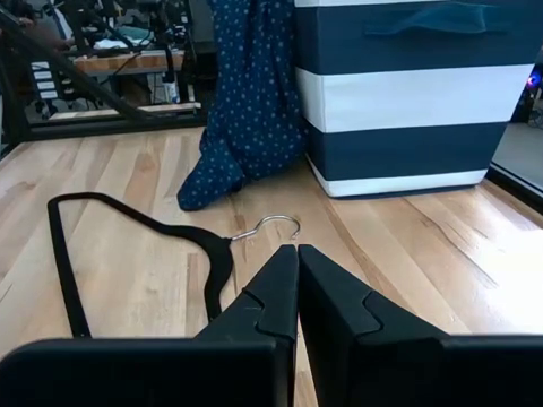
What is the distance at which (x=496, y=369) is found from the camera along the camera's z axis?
0.116 ft

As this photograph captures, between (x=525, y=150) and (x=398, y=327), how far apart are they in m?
3.169

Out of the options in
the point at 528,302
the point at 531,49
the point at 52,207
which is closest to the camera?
the point at 528,302

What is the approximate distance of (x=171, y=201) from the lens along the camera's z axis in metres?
0.472

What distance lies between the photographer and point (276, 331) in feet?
0.197

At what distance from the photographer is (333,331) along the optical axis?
0.220 ft

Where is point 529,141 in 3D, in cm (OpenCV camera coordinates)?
(194.5, -46.4, 277.0)

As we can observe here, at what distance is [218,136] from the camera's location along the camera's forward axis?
46.7 cm

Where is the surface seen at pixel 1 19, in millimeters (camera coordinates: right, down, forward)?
(-439, -299, 589)

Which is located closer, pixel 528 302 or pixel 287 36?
pixel 528 302

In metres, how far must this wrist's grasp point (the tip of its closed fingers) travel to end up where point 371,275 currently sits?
0.256

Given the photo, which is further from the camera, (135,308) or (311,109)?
(311,109)

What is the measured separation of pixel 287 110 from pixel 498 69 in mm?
233

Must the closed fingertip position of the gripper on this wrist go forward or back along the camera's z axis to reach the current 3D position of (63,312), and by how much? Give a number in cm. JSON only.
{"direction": "forward", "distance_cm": 20.4}

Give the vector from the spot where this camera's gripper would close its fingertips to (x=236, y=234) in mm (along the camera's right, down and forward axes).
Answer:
(-48, 16, 298)

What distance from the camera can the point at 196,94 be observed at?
719 millimetres

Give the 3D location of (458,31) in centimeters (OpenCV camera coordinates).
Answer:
(18.0, -16.6, 35.5)

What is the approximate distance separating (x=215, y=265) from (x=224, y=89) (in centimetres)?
21.9

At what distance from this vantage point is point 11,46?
619 millimetres

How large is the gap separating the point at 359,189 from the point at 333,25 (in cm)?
19.3

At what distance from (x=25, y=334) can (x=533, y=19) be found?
1.796 ft

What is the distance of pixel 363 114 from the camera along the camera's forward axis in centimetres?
40.3

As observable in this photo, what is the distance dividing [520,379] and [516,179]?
530mm

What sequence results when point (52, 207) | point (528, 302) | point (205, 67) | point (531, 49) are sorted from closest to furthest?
point (528, 302) → point (531, 49) → point (52, 207) → point (205, 67)

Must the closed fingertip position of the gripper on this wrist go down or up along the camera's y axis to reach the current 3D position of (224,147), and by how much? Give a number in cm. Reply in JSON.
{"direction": "up", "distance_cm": 8.9}

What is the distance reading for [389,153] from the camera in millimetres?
434

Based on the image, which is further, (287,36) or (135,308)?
(287,36)
